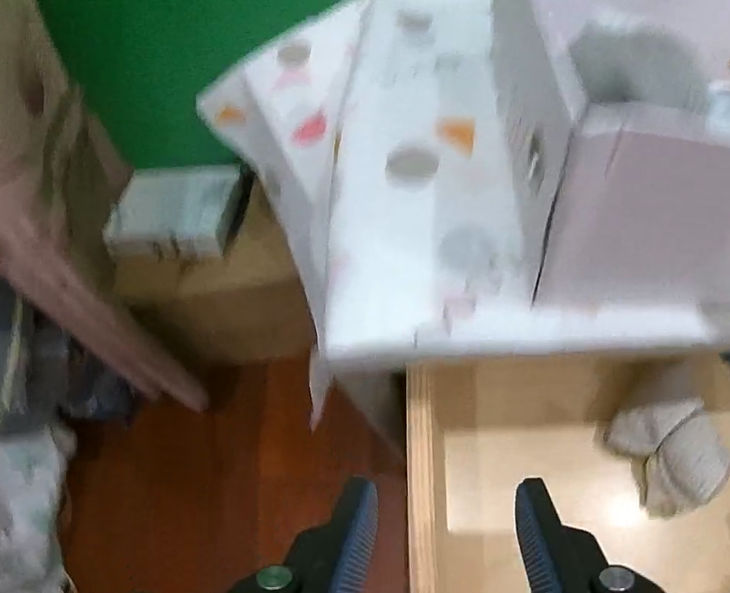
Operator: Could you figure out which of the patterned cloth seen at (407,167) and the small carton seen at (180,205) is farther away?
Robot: The small carton.
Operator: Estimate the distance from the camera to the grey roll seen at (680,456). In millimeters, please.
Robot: About 250 millimeters.
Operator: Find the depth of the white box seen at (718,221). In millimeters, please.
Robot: About 148 millimeters.
